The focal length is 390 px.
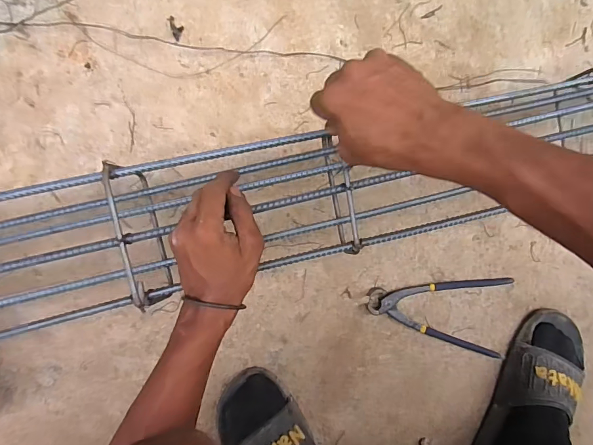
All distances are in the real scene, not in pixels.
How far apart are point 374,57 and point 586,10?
49.3cm

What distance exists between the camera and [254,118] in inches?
20.94

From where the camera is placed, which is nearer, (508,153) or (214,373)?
(508,153)

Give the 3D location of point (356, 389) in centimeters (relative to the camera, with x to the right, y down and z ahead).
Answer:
(8.5, 23.6, 53.4)

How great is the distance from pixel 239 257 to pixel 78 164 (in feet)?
0.974

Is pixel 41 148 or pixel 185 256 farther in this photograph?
pixel 41 148

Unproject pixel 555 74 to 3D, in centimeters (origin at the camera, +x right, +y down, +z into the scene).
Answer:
(37.1, -21.0, 55.2)

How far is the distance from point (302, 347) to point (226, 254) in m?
0.241

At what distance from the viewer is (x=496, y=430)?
20.29 inches

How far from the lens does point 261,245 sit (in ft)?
1.210

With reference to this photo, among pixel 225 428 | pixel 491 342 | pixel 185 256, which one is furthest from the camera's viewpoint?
pixel 491 342

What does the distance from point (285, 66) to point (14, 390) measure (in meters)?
0.543

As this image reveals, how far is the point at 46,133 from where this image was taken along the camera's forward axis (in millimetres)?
521

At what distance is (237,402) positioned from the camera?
0.493 m

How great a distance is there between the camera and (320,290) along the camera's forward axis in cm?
53.2

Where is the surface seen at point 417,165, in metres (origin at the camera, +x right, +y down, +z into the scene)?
(0.086, -0.040, 0.277)

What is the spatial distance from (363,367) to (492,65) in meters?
0.463

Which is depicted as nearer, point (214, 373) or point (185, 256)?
point (185, 256)

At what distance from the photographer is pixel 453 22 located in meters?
0.554

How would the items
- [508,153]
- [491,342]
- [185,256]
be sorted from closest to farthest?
[508,153], [185,256], [491,342]

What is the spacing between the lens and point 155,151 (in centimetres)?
52.6

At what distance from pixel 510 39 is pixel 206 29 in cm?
41.8

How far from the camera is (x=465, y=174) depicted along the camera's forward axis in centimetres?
25.6
